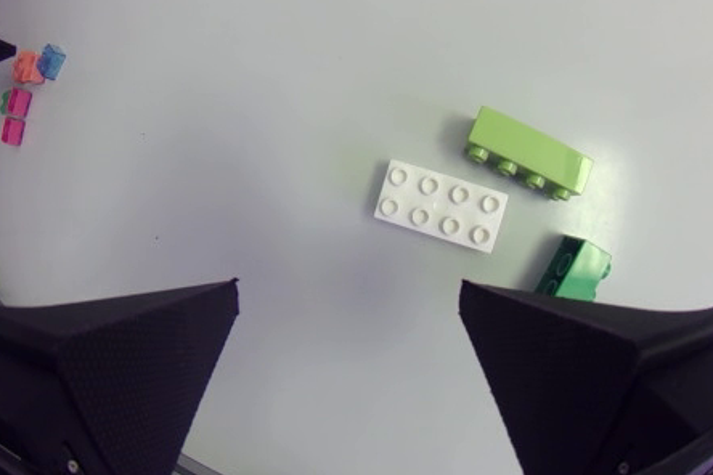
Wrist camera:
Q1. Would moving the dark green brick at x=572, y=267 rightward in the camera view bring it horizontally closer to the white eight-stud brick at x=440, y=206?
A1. no

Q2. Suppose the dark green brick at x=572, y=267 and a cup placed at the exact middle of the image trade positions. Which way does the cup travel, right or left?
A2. right

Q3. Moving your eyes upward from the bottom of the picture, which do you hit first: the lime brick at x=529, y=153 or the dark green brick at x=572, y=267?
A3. the dark green brick

